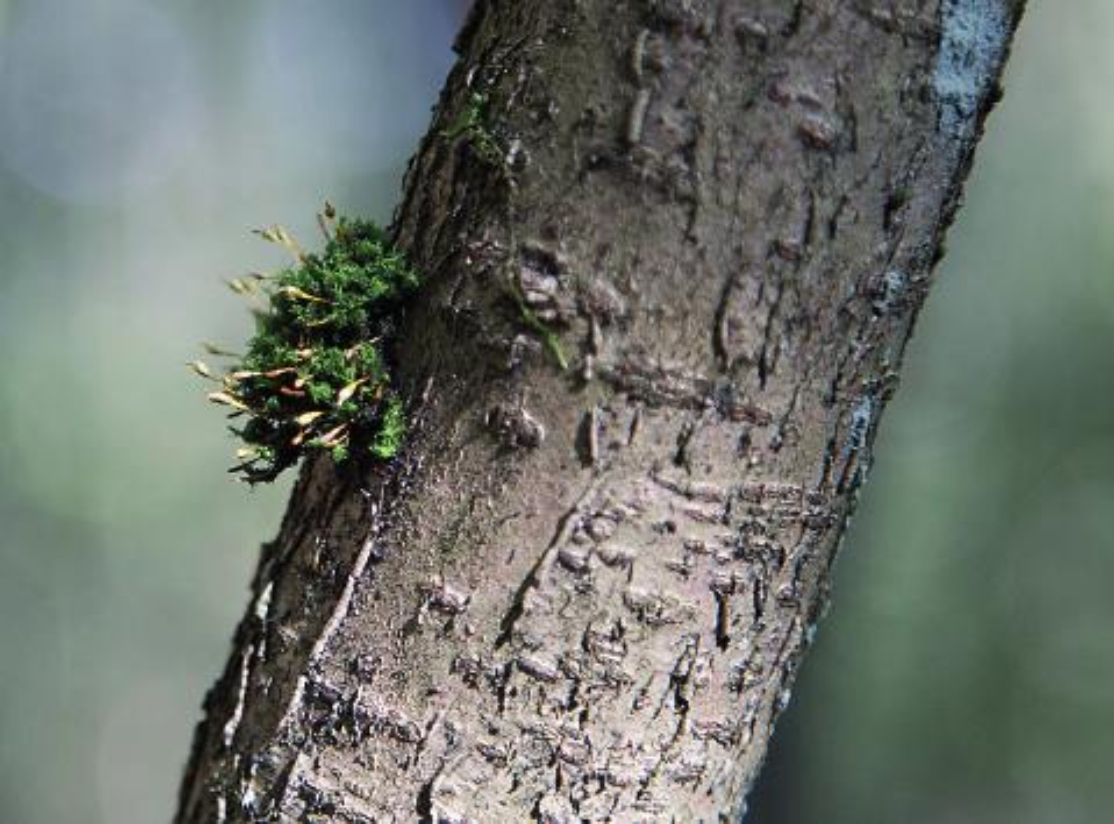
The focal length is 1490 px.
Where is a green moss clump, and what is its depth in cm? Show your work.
Pixel: (319, 352)
Edges: (273, 478), (361, 219)
Apparent span = √((361 - 273)² + (478 - 219)²) = 274 px
Physical span ≈ 2.4 cm
Distance from the camera = focal length · physical span / apparent span = 1490 · 2.4 / 274 = 13.1 cm
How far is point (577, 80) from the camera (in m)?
0.119
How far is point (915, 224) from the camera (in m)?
0.120
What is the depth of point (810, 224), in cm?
11.7
